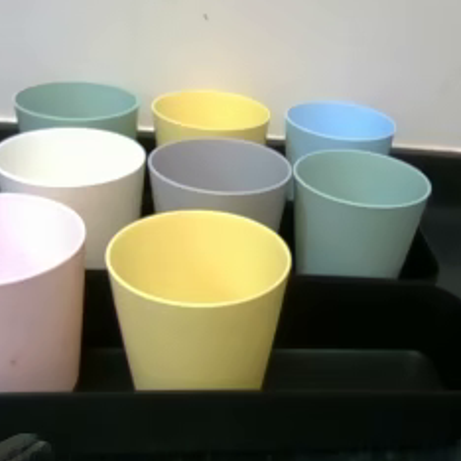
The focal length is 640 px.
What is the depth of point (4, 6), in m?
0.422
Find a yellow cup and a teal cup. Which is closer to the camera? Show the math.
Yellow cup: pixel (196, 261), depth ≈ 29.8 cm
Teal cup: pixel (335, 231), depth ≈ 33.8 cm
Compare the depths: 29.8 < 33.8
Answer: yellow cup
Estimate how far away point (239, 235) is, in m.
0.292
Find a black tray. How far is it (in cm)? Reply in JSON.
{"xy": [353, 322], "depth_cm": 34.9}
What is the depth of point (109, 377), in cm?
31.7
